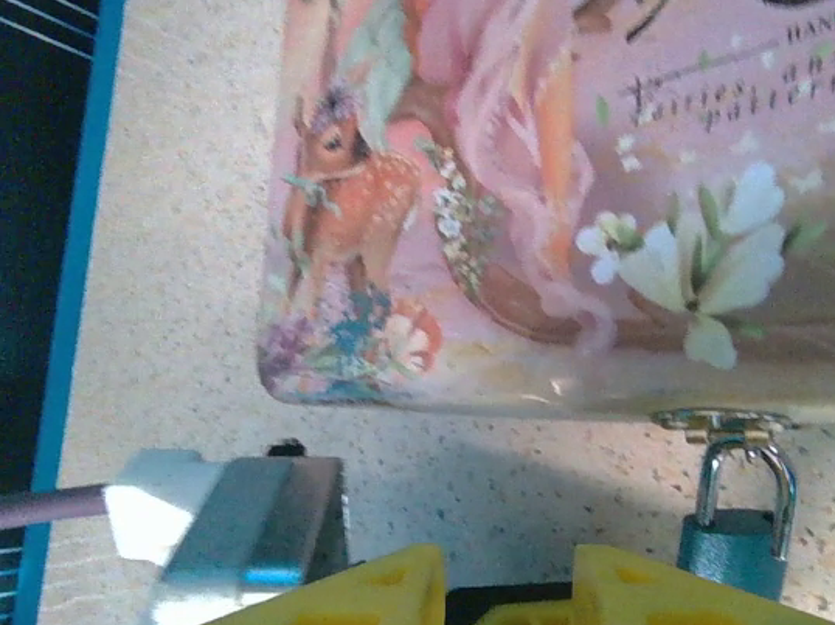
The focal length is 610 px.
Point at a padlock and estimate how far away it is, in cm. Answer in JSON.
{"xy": [733, 546], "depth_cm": 12.7}
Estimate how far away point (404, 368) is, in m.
0.135
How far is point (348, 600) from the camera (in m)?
0.072
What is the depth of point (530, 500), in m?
0.212
